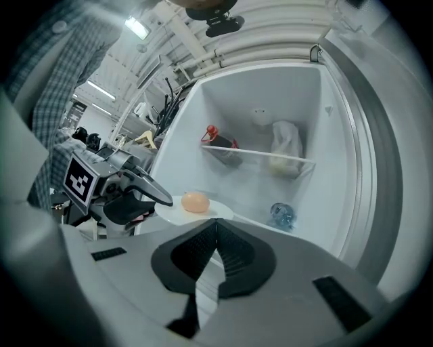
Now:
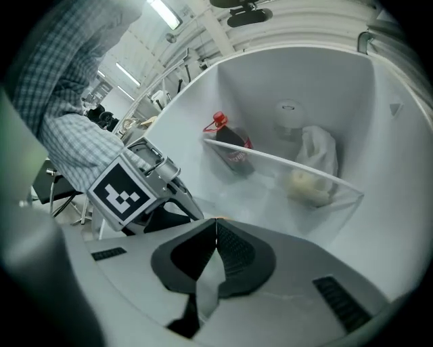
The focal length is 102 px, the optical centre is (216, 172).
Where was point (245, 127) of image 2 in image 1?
[229, 130]
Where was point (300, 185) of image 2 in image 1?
[276, 165]
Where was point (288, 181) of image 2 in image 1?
[268, 164]
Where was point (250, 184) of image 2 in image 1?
[242, 172]
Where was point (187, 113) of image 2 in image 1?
[187, 130]
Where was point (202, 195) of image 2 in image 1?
[207, 188]
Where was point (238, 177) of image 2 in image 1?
[231, 169]
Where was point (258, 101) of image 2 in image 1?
[236, 109]
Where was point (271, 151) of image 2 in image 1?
[253, 143]
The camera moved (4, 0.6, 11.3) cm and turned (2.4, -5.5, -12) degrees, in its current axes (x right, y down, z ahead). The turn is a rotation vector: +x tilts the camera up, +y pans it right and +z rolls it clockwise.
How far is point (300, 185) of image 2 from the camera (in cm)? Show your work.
In image 1: (276, 165)
Lens distortion: too large to triangulate
Estimated depth ~ 23.1 cm
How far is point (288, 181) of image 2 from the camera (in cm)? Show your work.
In image 1: (268, 164)
Lens distortion: too large to triangulate
Estimated depth ~ 27.7 cm
